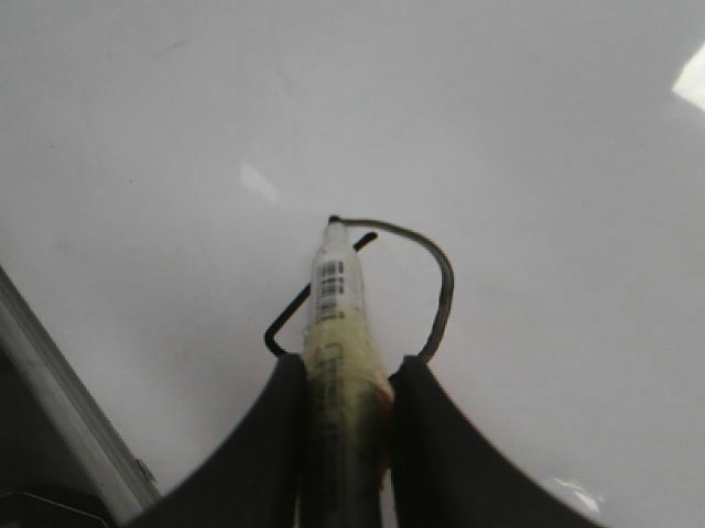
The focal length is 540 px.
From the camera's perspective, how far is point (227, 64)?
8.28 inches

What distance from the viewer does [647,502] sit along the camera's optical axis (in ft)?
0.496

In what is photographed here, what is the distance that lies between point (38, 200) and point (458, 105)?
7.17 inches

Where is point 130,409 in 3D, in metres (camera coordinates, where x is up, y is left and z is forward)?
(-0.061, 0.088, 0.211)

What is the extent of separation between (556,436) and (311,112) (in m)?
0.134

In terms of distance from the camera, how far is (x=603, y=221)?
0.160m

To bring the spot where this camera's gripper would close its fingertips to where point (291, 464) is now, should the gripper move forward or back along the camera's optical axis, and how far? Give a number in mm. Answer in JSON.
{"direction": "back", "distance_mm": 42}

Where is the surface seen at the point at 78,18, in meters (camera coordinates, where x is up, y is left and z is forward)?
(0.102, 0.121, 0.236)

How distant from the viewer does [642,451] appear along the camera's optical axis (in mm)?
152

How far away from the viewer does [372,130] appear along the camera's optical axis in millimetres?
187

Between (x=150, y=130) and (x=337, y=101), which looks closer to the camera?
(x=337, y=101)

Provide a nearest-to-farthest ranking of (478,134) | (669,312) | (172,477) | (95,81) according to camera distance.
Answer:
(669,312) → (478,134) → (172,477) → (95,81)

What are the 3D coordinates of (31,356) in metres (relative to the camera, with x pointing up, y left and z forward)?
(-0.042, 0.132, 0.221)

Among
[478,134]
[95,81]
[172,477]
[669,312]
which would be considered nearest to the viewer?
[669,312]

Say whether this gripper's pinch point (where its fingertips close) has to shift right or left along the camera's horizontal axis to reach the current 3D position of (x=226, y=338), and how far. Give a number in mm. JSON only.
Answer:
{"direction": "left", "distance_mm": 49}

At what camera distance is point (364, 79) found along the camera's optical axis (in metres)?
0.190

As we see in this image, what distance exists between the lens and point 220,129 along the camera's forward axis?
0.209 m

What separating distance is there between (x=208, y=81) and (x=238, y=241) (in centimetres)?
6.5

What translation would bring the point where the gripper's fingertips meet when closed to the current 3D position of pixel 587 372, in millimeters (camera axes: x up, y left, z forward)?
(-3, -67, 41)

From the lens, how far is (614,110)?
0.160 meters

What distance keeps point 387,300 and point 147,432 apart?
108mm

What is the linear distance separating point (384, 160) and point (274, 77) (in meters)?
0.055

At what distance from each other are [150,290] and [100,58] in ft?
0.337

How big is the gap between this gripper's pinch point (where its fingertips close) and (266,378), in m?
0.085

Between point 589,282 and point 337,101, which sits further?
point 337,101

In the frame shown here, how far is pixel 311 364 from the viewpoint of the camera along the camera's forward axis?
4.24 inches

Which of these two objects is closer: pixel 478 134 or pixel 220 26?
pixel 478 134
